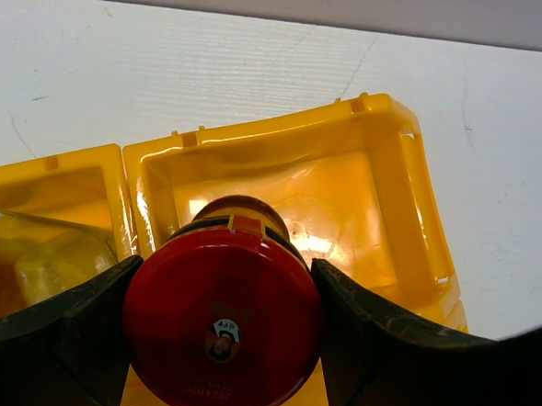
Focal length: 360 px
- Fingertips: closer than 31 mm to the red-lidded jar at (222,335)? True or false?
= false
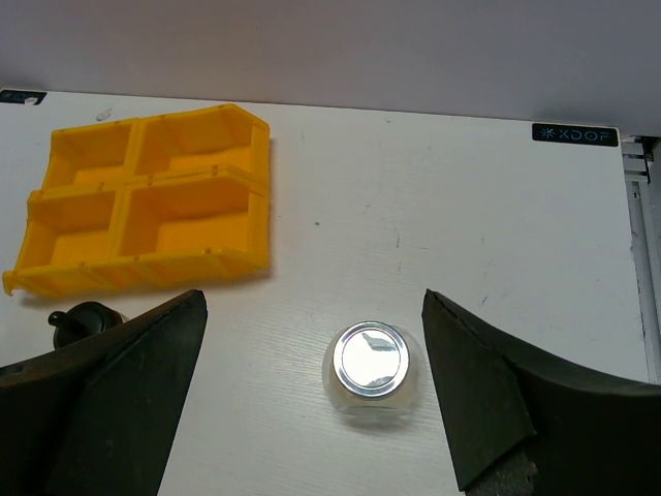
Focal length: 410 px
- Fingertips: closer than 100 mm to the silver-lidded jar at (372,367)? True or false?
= false
